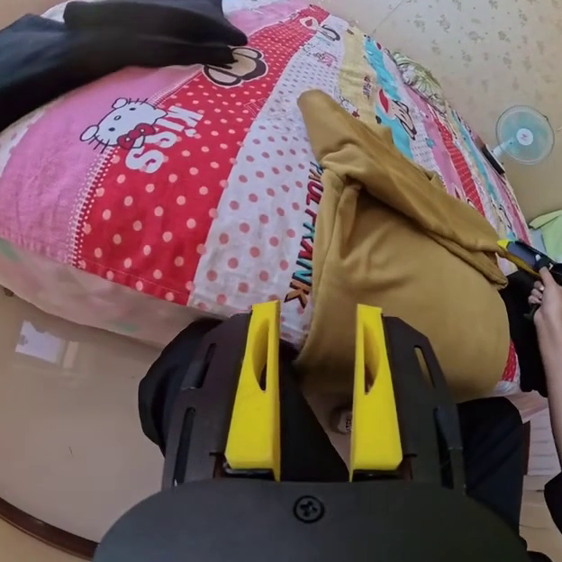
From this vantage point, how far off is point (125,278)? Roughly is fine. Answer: 21cm
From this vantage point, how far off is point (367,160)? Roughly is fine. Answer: 26cm
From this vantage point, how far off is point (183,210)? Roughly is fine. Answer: 21cm
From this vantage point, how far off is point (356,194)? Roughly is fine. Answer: 27cm
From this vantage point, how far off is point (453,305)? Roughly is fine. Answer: 31cm
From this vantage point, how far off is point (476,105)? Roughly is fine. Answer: 112cm
